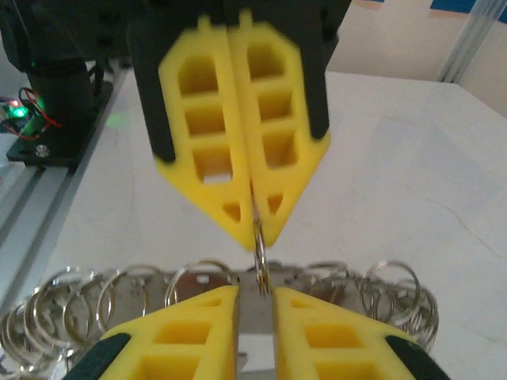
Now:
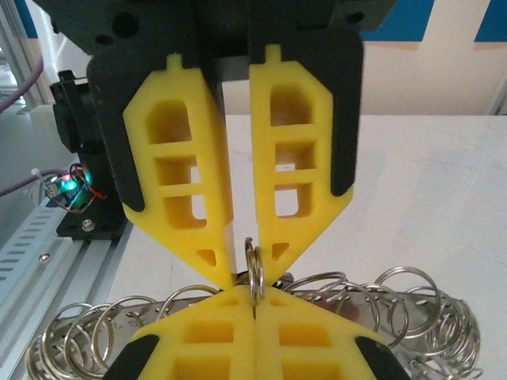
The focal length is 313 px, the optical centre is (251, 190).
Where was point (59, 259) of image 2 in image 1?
[9, 184]
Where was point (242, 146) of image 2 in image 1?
hidden
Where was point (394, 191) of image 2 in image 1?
[347, 140]
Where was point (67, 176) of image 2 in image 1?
[16, 102]
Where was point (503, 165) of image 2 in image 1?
[442, 124]
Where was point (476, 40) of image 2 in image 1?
[432, 7]
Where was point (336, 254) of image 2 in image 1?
hidden
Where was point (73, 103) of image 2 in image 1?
[22, 11]
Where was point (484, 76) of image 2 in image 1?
[435, 44]
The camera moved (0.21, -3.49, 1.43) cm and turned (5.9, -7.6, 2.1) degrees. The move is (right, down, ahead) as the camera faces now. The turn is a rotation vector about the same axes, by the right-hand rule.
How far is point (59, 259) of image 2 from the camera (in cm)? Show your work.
Match in image 1: (9, 184)
Lens distortion: small
Without the rotation = (9, 184) rotated by (-5.9, 7.6, -2.1) degrees = (69, 223)
Disparity in y = 223 − 259 = -36 px
Pixels from centre = 223 − 190 = 33 px
Depth = (focal length × move down − pixels from centre × move ahead) / disparity = (313 × (-3.49) − 33 × 1.43) / (-36) = (-1092.37 − 47.19) / (-36) = -1139.56 / (-36) = 31.7 cm
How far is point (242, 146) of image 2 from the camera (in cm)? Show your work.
Match in image 1: hidden, so can't triangulate
Depth by eye ≈ 51.6 cm
